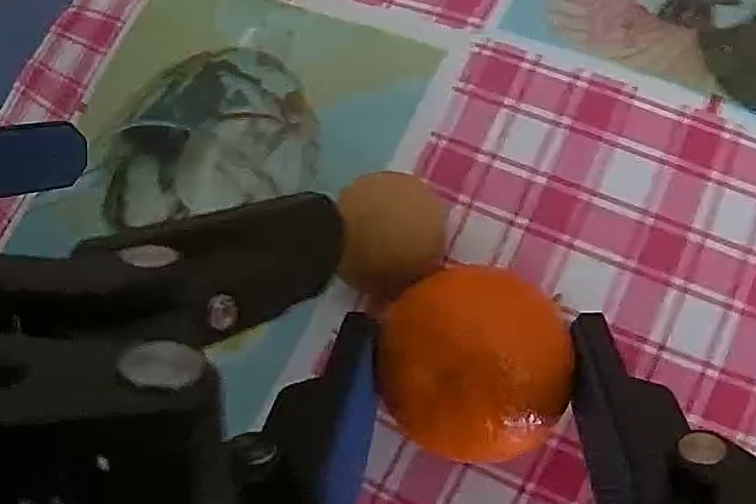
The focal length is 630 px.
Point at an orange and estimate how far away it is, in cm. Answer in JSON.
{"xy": [473, 370], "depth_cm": 10.0}
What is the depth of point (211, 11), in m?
0.185
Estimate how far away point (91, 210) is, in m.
0.165
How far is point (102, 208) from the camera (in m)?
0.164
